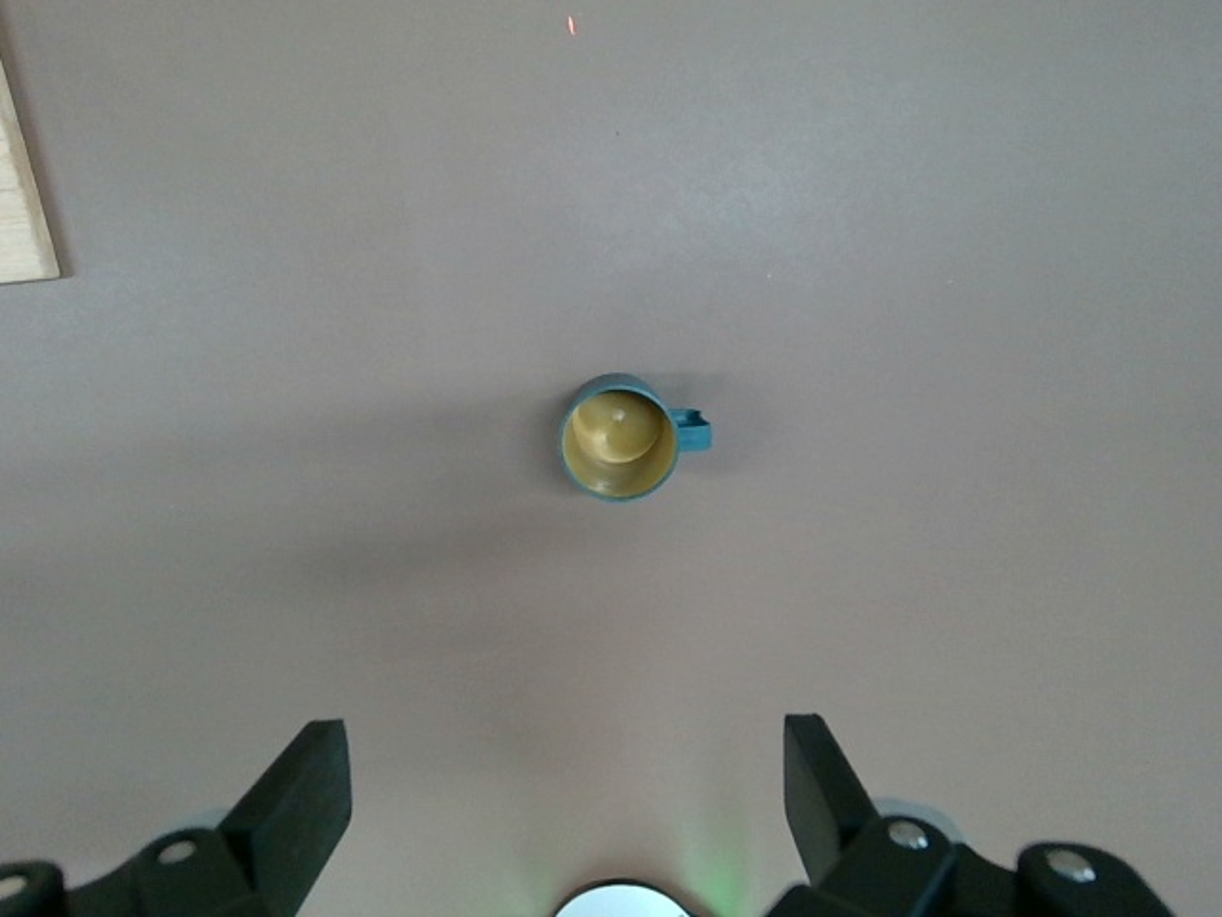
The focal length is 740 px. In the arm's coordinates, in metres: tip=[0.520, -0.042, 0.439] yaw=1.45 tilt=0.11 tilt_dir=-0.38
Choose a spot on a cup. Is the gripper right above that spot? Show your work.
Cup: pixel (621, 438)
Where the gripper would land: (611, 416)
Gap right in the picture ≈ 0.008 m
Gap up in the picture ≈ -0.017 m
Picture right, in the arm's axes = (cos(yaw), sin(yaw)) = (cos(1.45), sin(1.45)) = (0.121, 0.993)
Picture up, in the arm's axes = (-sin(yaw), cos(yaw)) = (-0.993, 0.121)
Move = gap right * picture right + gap up * picture up = 0.008 * (0.121, 0.993) + (-0.017) * (-0.993, 0.121) = (0.018, 0.006) m
Goal = tip + move = (0.520, -0.042) + (0.018, 0.006) = (0.538, -0.036) m
Length of the move = sqrt(0.018^2 + 0.006^2) = 0.019 m
Lined up (within 0.02 m)? 0.019 < 0.02, so yes
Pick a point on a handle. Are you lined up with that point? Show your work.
Handle: pixel (694, 428)
Where the gripper would land: (611, 416)
Gap right in the picture ≈ 0.059 m
Gap up in the picture ≈ 0.002 m
Picture right, in the arm's axes = (cos(yaw), sin(yaw)) = (cos(1.45), sin(1.45)) = (0.121, 0.993)
Picture up, in the arm's axes = (-sin(yaw), cos(yaw)) = (-0.993, 0.121)
Move = gap right * picture right + gap up * picture up = 0.059 * (0.121, 0.993) + 0.002 * (-0.993, 0.121) = (0.005, 0.059) m
Goal = tip + move = (0.520, -0.042) + (0.005, 0.059) = (0.525, 0.017) m
Length of the move = sqrt(0.005^2 + 0.059^2) = 0.059 m
Lined up (within 0.02 m)? 0.059 >= 0.02, so no
